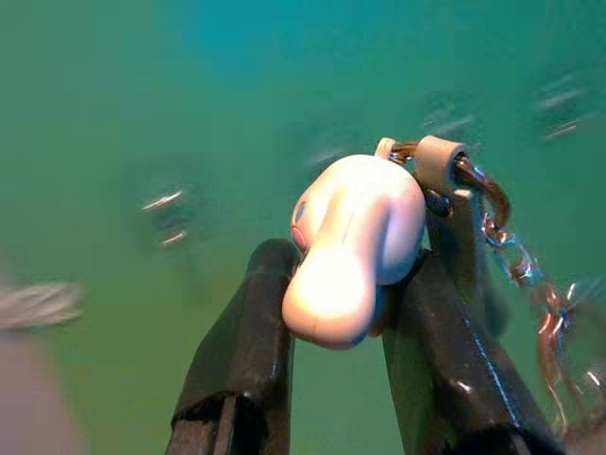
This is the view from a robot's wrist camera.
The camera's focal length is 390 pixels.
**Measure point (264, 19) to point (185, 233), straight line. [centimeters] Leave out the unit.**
14.9

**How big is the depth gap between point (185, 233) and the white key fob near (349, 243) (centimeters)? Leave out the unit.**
19.6

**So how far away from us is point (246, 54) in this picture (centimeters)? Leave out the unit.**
24.5

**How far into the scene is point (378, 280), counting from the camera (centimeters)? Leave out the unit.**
7.4

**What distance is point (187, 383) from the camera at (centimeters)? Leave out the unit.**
6.3

